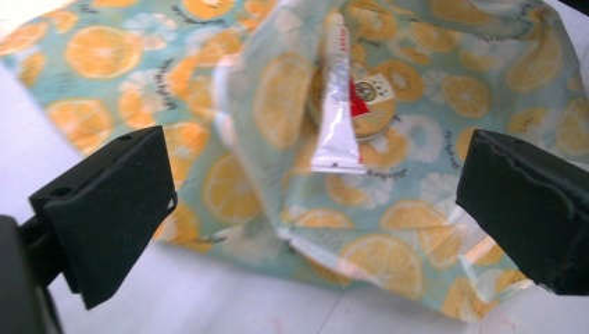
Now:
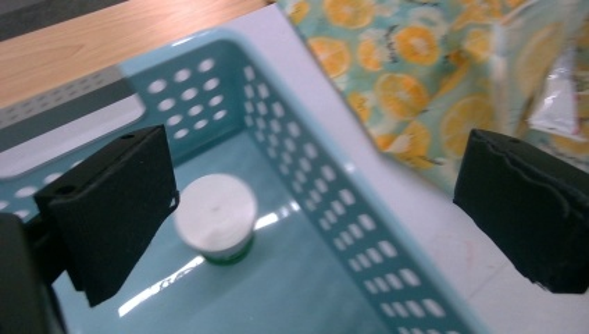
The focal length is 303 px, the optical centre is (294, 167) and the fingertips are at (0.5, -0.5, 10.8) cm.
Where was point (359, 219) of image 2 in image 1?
out of view
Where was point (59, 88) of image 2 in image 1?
out of view
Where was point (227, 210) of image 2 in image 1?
out of view
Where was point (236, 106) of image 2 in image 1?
out of view
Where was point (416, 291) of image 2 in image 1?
out of view
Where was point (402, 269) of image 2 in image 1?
out of view
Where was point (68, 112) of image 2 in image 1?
out of view
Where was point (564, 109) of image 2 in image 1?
[346, 136]
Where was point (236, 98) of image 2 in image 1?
out of view
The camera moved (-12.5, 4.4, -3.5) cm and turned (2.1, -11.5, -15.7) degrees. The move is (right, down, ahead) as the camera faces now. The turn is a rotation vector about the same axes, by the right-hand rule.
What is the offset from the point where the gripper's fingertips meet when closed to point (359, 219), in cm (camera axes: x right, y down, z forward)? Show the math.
Match in image 1: out of view, so can't triangulate
Estimated depth ≈ 14.6 cm
Right of the camera = (x - centre x) * depth / focal length = (359 - 294) * 14.6 / 303 = 3.1 cm
Down from the camera = (y - centre y) * depth / focal length = (219 - 167) * 14.6 / 303 = 2.5 cm
Offset = (right, down, depth) - fingertips = (3.1, 2.5, 14.6) - (0.5, -0.5, 10.8) = (2.6, 3.0, 3.8) cm
Between the fingers? no
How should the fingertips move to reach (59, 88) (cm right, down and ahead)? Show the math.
Match in image 1: out of view, so can't triangulate
Estimated depth ≈ 14.4 cm
Right of the camera = (x - centre x) * depth / focal length = (59 - 294) * 14.4 / 303 = -11.2 cm
Down from the camera = (y - centre y) * depth / focal length = (88 - 167) * 14.4 / 303 = -3.8 cm
Offset = (right, down, depth) - fingertips = (-11.2, -3.8, 14.4) - (0.5, -0.5, 10.8) = (-11.7, -3.3, 3.6) cm
Between the fingers? no
